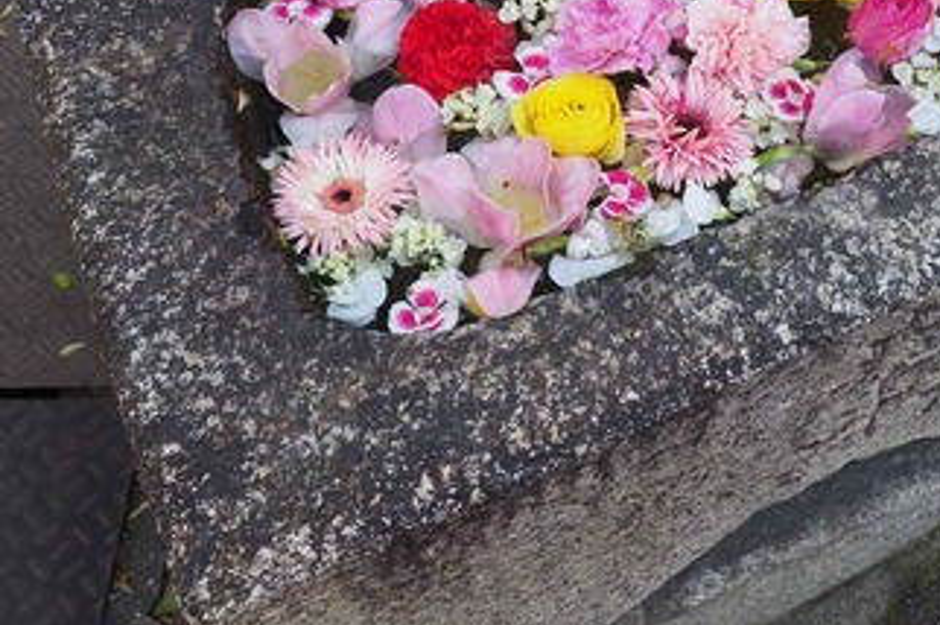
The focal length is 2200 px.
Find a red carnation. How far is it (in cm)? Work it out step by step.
Position in the image: (453, 48)
Edges: (401, 56), (515, 36)
Span in the image = √((515 − 401)² + (56 − 36)²) = 116 px
True span ≈ 5.3 cm
Depth = focal length × true span / span in the image = 2200 × 5.3 / 116 = 100.5 cm
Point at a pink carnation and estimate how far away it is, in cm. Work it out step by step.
Position in the image: (614, 30)
Edges: (547, 51), (678, 13)
Span in the image = √((678 − 547)² + (51 − 13)²) = 136 px
True span ≈ 6.4 cm
Depth = focal length × true span / span in the image = 2200 × 6.4 / 136 = 103.5 cm
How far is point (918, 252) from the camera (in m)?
0.968
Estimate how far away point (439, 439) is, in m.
0.908
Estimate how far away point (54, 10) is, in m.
1.024
